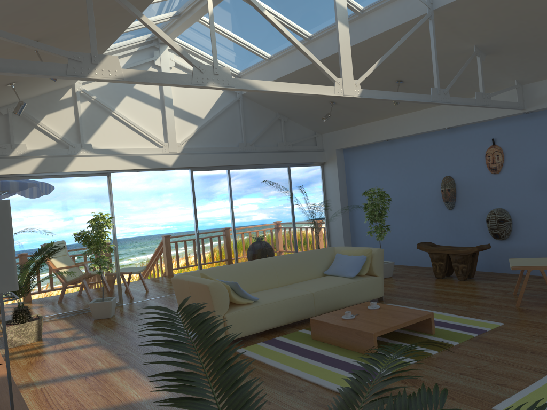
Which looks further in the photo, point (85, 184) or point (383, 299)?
point (85, 184)

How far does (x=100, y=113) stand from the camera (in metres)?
6.97

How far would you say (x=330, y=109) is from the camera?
819 cm

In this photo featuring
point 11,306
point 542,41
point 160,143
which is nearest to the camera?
point 542,41

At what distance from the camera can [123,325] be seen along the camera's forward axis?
226 inches

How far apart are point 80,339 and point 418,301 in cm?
390

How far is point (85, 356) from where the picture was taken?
462cm

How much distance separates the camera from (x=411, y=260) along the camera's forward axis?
8125 mm

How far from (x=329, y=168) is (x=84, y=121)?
4.59 m

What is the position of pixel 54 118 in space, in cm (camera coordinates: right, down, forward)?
(-305, -121, 660)

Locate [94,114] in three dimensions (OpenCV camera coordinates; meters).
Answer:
(-2.62, -1.32, 6.92)

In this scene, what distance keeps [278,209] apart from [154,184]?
21.0 feet

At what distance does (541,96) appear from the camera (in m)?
6.01

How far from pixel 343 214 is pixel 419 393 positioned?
8106mm

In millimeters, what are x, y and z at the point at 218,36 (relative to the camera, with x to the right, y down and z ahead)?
(-845, -2574, 7236)

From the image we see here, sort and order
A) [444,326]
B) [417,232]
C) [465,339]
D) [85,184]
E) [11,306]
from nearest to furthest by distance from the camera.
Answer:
[465,339] < [444,326] < [11,306] < [85,184] < [417,232]

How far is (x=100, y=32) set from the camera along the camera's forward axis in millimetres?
4586

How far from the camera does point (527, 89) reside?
6.15 m

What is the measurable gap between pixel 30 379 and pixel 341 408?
3.80 m

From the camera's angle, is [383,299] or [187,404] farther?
[383,299]

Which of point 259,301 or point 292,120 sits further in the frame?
point 292,120

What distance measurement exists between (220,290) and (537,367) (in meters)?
2.64

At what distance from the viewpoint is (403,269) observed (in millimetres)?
7837
